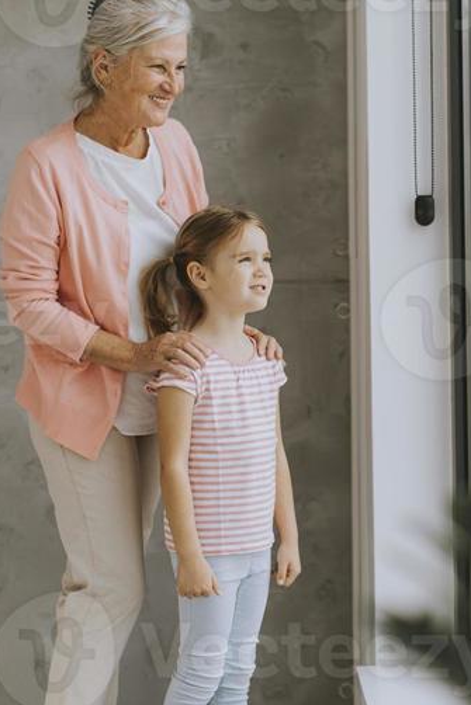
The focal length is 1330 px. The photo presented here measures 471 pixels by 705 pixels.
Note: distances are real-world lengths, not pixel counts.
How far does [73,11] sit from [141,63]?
503mm

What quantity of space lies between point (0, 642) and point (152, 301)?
0.90 m

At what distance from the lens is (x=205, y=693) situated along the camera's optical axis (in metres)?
2.38

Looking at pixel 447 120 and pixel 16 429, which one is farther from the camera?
pixel 16 429

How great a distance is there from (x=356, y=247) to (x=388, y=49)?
476 mm

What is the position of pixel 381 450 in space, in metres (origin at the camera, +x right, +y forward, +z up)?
(0.27, 2.43, -0.18)

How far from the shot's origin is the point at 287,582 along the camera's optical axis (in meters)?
2.47

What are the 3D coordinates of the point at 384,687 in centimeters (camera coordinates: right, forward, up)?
(25, 224, -57)

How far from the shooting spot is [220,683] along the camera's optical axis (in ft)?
7.93

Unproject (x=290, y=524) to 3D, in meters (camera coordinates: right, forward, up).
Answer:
(0.10, 2.51, -0.33)

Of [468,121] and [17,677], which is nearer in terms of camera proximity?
[468,121]

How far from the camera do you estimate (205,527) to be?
237 cm

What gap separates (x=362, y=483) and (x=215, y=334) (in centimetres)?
51

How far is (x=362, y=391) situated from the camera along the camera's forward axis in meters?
2.61

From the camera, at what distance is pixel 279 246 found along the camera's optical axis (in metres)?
2.90

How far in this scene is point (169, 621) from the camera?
2.90 m

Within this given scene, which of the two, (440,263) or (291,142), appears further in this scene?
(291,142)

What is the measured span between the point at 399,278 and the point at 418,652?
2.09m

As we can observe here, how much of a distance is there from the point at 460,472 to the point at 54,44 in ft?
4.19

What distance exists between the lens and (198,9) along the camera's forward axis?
288cm

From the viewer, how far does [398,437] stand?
2.43 metres
